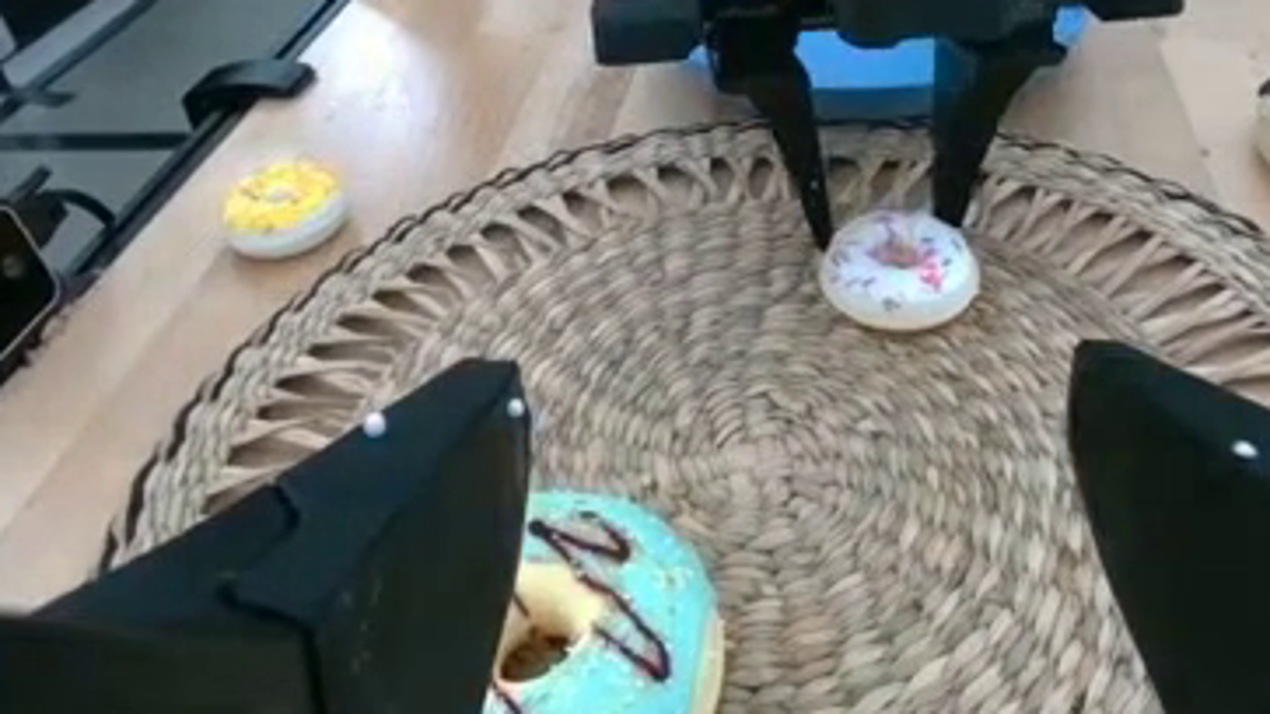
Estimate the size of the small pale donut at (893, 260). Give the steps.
Real size ≈ 4.8 cm
Edge pixels: (820, 271), (977, 271)
Size in the image = 977 − 820 = 157 px
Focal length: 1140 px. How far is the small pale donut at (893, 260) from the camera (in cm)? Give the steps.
Depth = focal length × real size / size in the image = 1140 × 4.8 / 157 = 34.9 cm
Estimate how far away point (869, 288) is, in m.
0.350
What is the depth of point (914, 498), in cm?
29.5
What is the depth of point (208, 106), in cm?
54.5
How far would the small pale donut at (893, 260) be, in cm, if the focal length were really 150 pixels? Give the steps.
Depth = focal length × real size / size in the image = 150 × 4.8 / 157 = 4.6 cm
